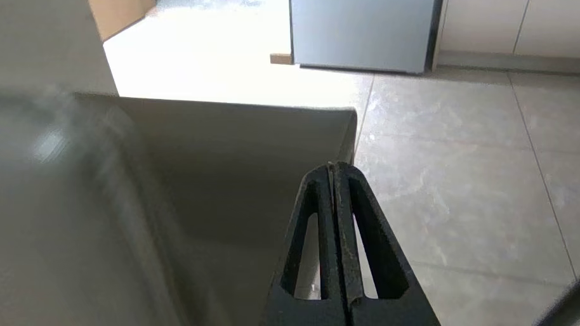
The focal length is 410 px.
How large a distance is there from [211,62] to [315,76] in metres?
0.585

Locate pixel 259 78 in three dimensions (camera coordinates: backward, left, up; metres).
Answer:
(-1.994, 0.145, 0.400)

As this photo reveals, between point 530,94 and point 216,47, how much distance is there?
1.597 metres

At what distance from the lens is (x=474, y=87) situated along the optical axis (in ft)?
5.845

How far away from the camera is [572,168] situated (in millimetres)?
1309

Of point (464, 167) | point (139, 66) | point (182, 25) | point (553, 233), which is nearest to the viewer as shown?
point (553, 233)

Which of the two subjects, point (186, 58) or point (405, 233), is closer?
point (405, 233)

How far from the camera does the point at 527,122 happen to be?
5.043 feet

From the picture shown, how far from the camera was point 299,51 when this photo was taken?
6.809 ft

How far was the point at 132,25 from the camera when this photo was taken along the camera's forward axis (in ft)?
8.688

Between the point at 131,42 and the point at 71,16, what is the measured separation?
1834 mm

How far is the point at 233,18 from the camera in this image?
2760 mm

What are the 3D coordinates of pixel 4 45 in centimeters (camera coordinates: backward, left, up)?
(-67.5, 45.7, 18.6)

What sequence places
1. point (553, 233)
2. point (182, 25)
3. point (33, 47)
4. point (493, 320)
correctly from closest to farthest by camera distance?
point (33, 47) < point (493, 320) < point (553, 233) < point (182, 25)

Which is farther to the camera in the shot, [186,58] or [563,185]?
[186,58]

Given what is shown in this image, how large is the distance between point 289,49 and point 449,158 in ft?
3.416

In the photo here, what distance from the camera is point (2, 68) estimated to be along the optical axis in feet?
2.229

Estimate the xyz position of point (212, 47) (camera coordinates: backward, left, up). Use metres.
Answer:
(-2.360, 0.437, 0.641)

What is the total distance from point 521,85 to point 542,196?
739 millimetres

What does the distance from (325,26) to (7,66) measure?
1.493 metres

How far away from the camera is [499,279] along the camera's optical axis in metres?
0.984

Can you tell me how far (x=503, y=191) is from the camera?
1239 mm

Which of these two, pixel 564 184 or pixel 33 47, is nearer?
pixel 33 47
